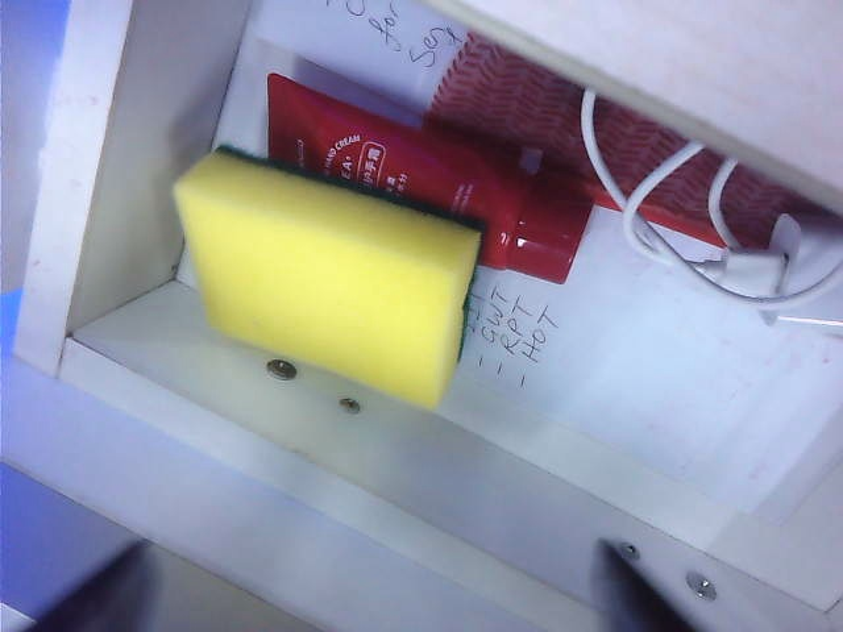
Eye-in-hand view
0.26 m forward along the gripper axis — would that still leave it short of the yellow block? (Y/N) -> N
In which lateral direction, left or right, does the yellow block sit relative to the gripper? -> left
